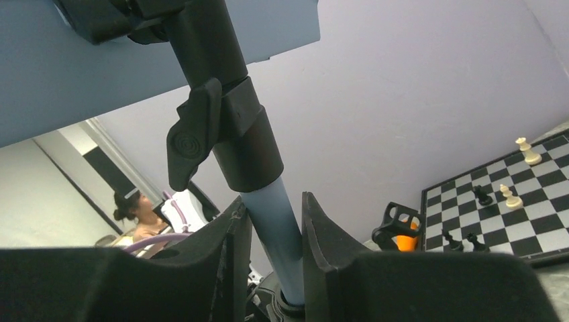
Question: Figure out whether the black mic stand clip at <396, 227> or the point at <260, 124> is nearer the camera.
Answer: The point at <260, 124> is closer to the camera.

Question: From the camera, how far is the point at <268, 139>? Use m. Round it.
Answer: 0.12 m or so.

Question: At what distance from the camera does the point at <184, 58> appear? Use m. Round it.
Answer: About 0.10 m from the camera.

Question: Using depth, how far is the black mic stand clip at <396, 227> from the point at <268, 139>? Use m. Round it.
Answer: Around 0.34 m.

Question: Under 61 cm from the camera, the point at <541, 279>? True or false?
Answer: true

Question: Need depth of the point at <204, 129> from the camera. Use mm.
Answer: 99 mm.

